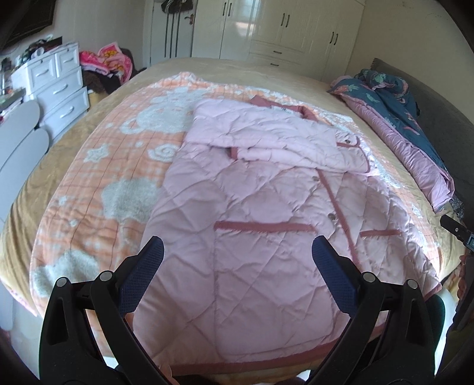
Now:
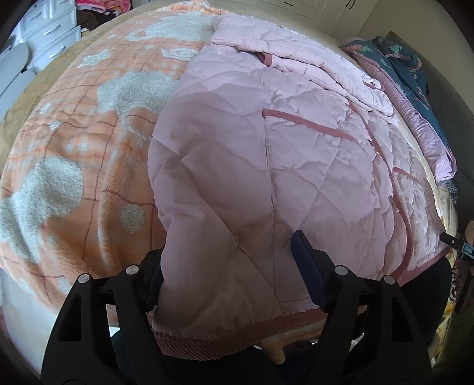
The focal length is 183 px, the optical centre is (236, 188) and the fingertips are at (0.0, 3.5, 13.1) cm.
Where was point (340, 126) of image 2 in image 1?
[295, 213]
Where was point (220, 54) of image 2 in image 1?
[192, 159]
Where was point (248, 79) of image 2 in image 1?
[208, 190]
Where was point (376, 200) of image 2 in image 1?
[321, 280]
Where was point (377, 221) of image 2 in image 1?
[317, 298]
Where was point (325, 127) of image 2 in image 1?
[273, 224]
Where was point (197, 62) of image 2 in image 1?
[171, 176]
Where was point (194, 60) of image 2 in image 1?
[169, 171]
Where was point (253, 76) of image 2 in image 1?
[216, 182]
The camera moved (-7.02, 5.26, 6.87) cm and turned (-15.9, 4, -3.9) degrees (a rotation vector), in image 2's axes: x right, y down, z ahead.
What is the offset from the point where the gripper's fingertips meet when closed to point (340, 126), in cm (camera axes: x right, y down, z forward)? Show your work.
In image 1: (295, 213)
Lens distortion: too large to triangulate
Depth ≈ 20.5 cm
Right of the camera ≈ 13.8 cm
Down from the camera ≈ -8.3 cm
Offset = (right, down, depth) − fingertips = (13.8, -8.3, 20.5) − (0.0, 3.5, 13.1) = (13.8, -11.8, 7.4) cm
Between the fingers? no
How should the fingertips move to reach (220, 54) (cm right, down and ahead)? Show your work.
In image 1: (192, 159)
Lens distortion: too large to triangulate
Depth ≈ 21.3 cm
Right of the camera ≈ -2.3 cm
Down from the camera ≈ -19.4 cm
Offset = (right, down, depth) − fingertips = (-2.3, -19.4, 21.3) − (0.0, 3.5, 13.1) = (-2.3, -22.9, 8.2) cm
Between the fingers? no
